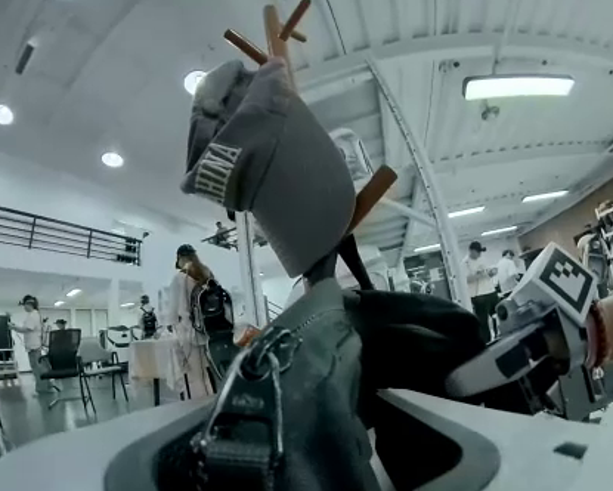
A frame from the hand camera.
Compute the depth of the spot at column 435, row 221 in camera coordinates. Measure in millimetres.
approx. 529 millimetres

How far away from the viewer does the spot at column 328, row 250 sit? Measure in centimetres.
approx. 17.1 centimetres

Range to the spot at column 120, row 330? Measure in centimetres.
approx. 374.4 centimetres

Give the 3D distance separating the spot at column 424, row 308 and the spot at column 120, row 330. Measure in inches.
approx. 226.0 inches

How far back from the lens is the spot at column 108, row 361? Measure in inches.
approx. 77.7 inches

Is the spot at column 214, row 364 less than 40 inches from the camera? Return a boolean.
false

